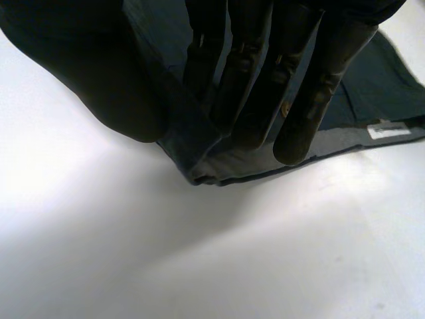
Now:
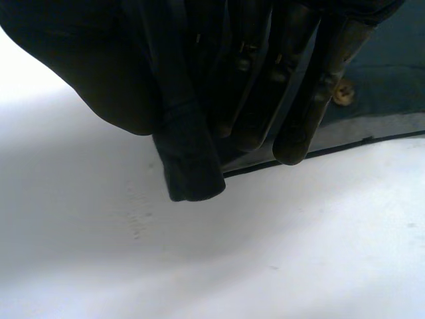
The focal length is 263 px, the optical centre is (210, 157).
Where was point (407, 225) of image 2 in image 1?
[338, 258]
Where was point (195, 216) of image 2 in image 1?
[125, 282]
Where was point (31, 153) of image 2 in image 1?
out of view
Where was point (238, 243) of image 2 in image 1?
[171, 304]
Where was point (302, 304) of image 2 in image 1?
out of view
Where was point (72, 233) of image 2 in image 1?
out of view
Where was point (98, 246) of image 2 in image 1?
out of view
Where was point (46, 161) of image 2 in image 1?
out of view
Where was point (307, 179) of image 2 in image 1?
[234, 230]
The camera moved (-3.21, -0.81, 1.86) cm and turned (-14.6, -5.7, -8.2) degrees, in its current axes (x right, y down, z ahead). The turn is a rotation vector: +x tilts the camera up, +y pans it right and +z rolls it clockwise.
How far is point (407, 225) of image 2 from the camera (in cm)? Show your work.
In image 1: (338, 258)
Lens distortion: small
Without the rotation = (338, 258) rotated by (14.6, 5.7, 8.2) degrees = (350, 208)
Disparity in x = 350 - 407 = -57 px
Pixels from centre = 350 - 210 = 140 px
Depth = (focal length · move right - pixels from centre · move ahead) / disparity = (263 · (-3.21) - 140 · 1.86) / (-57) = (-844.23 - 260.4) / (-57) = -1104.63 / (-57) = 19.4 cm
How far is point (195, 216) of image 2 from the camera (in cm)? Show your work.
In image 1: (125, 282)
Lens distortion: small
Without the rotation = (125, 282) rotated by (14.6, 5.7, 8.2) degrees = (148, 195)
Disparity in x = 148 - 195 = -47 px
Pixels from centre = 148 - 210 = -62 px
Depth = (focal length · move right - pixels from centre · move ahead) / disparity = (263 · (-3.21) - (-62) · 1.86) / (-47) = (-844.23 - (-115.32)) / (-47) = -728.91 / (-47) = 15.5 cm
